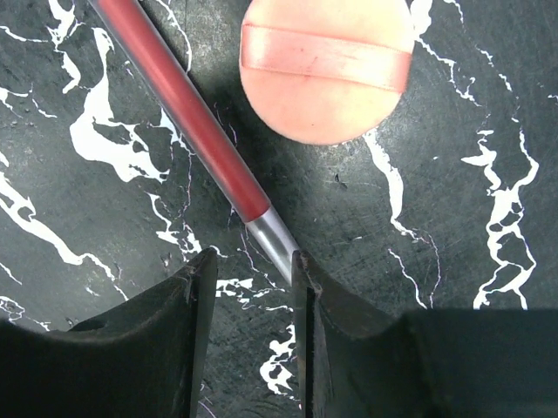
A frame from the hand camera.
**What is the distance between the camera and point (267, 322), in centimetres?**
Approx. 19.2 centimeters

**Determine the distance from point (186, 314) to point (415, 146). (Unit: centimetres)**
Approx. 10.9 centimeters

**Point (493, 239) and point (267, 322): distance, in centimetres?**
Approx. 11.4 centimeters

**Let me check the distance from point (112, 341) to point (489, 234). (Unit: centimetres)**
Approx. 16.8 centimeters

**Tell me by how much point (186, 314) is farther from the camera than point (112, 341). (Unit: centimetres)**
Approx. 4.3 centimeters

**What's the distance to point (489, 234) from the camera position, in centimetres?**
Approx. 17.2 centimeters

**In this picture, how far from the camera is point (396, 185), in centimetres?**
Approx. 15.9 centimeters

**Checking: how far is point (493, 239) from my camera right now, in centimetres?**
Approx. 17.3 centimeters

